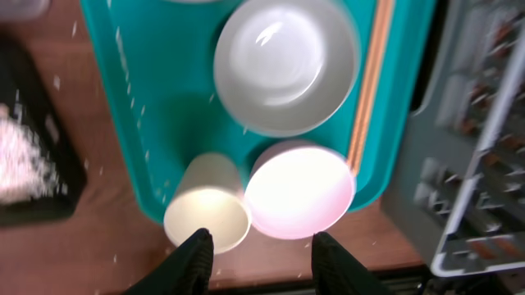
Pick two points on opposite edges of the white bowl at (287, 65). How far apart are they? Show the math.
Real size ≈ 12.4 cm
Edges: (214, 68), (358, 68)
Size in the image = 358 - 214 = 144 px
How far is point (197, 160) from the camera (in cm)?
28.8
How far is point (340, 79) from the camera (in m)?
0.243
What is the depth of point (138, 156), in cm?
28.5
